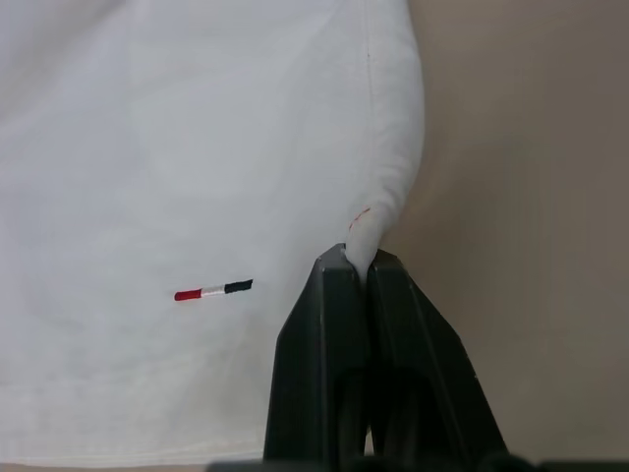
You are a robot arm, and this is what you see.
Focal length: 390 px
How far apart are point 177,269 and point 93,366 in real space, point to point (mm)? ~44 mm
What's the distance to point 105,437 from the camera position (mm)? ~128 mm
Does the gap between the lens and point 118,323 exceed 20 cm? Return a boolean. False
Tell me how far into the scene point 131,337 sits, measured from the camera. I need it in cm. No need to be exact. ~13 cm
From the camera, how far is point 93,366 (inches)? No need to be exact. ~5 in
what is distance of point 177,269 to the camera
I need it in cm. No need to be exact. ~13 cm
